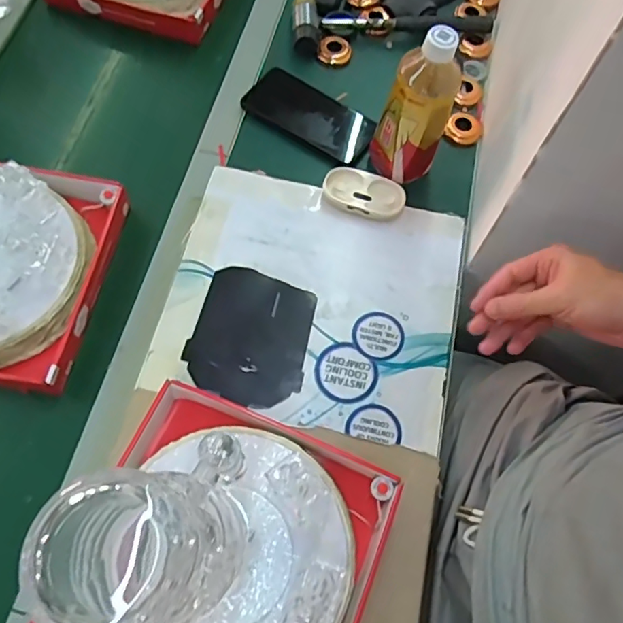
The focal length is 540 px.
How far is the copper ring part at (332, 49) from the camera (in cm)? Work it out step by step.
Edges: (317, 51), (352, 52)
Actual size across the line of sight ≈ 4.6 cm
Apparent size = sqrt((352 - 317)^2 + (52 - 51)^2) = 35 px
Distance from the camera = focal length * actual size / apparent size = 540 * 4.6 / 35 = 71.0 cm
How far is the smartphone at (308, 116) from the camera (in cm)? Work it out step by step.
Edges: (252, 86), (366, 149)
Actual size across the line of sight ≈ 15.9 cm
Apparent size = sqrt((366 - 252)^2 + (149 - 86)^2) = 130 px
Distance from the camera = focal length * actual size / apparent size = 540 * 15.9 / 130 = 66.0 cm
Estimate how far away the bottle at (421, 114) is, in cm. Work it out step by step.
Edges: (449, 26), (392, 180)
Actual size across the line of sight ≈ 17.2 cm
Apparent size = sqrt((449 - 392)^2 + (180 - 26)^2) = 164 px
Distance from the camera = focal length * actual size / apparent size = 540 * 17.2 / 164 = 56.6 cm
